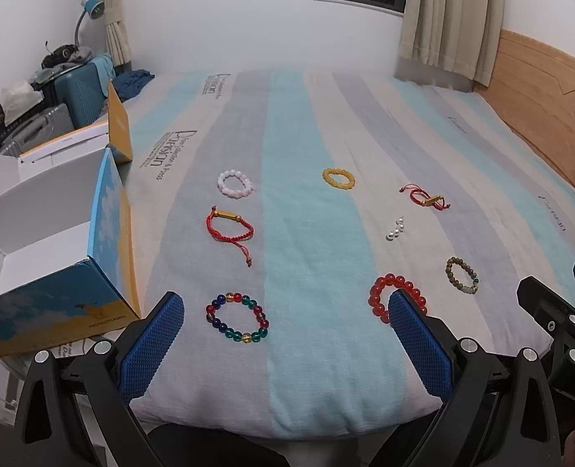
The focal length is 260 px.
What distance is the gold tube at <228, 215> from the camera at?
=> In camera coordinates, the gold tube at <228, 215> has a depth of 14.3 in.
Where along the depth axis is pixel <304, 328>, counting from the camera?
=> The distance between the camera and pixel <304, 328> comes out to 10.3 in.
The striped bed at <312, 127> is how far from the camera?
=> The camera is separated from the striped bed at <312, 127> by 25.3 in.
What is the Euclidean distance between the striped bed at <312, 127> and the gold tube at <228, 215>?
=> Taking depth into account, the striped bed at <312, 127> and the gold tube at <228, 215> are 16.2 in apart.
